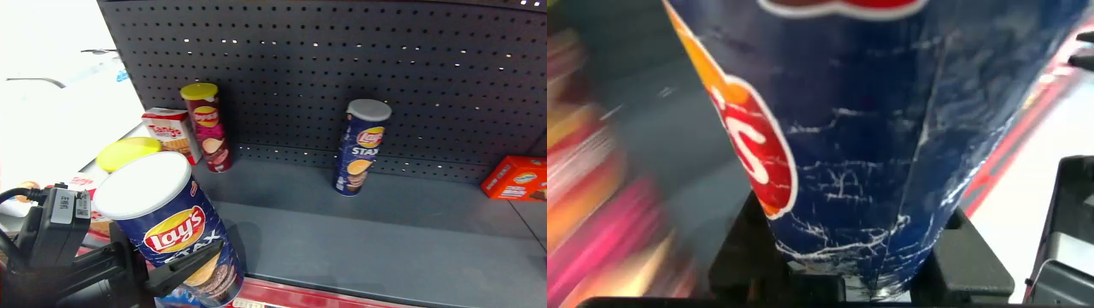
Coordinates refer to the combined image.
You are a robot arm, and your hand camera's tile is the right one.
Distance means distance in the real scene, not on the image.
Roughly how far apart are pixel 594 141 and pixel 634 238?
0.409ft

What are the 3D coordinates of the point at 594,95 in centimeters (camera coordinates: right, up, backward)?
(-24.1, 6.9, -29.7)

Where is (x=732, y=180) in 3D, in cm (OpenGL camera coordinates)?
(-8.3, -2.0, -26.8)

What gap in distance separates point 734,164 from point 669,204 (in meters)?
0.068

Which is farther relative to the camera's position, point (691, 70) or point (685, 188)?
point (691, 70)

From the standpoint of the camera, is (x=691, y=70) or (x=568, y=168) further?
(x=691, y=70)

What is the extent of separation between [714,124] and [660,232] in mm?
138

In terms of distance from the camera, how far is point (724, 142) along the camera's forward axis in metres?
0.304

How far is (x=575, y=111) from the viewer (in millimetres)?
285

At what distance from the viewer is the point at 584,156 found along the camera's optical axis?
0.264m

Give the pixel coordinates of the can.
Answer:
(863,154)

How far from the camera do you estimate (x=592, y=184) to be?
24.7 cm

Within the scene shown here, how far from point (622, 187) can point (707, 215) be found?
84 mm

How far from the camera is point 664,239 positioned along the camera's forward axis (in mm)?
225

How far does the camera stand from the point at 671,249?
0.223 m

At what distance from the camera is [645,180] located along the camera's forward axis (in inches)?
10.17

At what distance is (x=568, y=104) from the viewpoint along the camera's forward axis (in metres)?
0.282
